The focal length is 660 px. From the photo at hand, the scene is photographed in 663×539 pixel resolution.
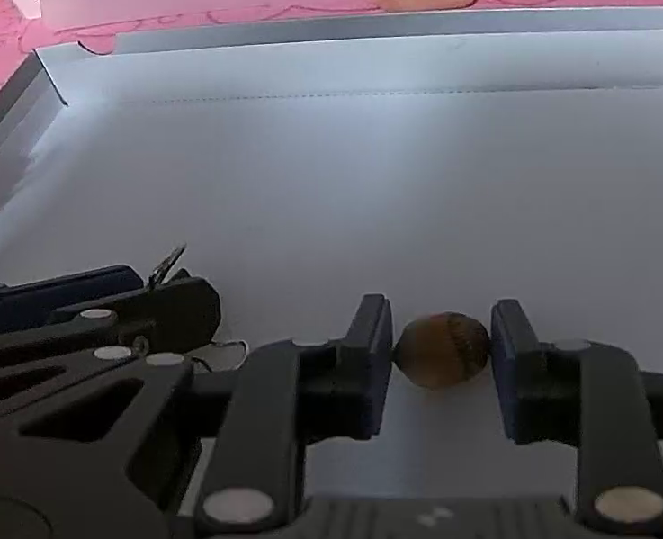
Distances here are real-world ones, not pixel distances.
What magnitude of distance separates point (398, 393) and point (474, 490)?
0.109 feet

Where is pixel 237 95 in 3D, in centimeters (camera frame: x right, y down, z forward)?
(-3.7, -6.6, 25.5)

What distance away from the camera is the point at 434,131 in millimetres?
220

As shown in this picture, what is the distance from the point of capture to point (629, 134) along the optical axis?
19.9cm

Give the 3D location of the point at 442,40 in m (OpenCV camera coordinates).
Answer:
(0.037, -0.079, 0.219)

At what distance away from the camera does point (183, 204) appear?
9.02 inches

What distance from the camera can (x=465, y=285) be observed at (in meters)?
0.184

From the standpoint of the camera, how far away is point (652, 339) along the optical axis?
160mm

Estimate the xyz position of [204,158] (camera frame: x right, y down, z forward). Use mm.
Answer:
(-47, -39, 240)

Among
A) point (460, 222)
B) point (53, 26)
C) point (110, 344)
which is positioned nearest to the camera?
point (110, 344)

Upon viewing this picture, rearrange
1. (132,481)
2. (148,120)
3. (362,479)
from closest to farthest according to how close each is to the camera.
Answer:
(132,481) → (362,479) → (148,120)

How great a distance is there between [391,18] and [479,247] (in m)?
0.089

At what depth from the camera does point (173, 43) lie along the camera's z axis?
0.252 metres

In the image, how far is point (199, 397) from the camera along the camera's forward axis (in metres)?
0.091

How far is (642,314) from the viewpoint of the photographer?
6.49 inches

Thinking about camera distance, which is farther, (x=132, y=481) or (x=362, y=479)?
(x=362, y=479)

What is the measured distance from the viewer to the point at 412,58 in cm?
22.6

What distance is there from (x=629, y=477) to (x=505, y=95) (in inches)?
7.16

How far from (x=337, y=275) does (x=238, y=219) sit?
0.043 m

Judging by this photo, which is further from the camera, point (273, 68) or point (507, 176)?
point (273, 68)

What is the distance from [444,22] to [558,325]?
112mm

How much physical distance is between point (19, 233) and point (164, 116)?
2.97 inches

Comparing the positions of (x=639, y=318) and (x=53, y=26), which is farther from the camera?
(x=53, y=26)
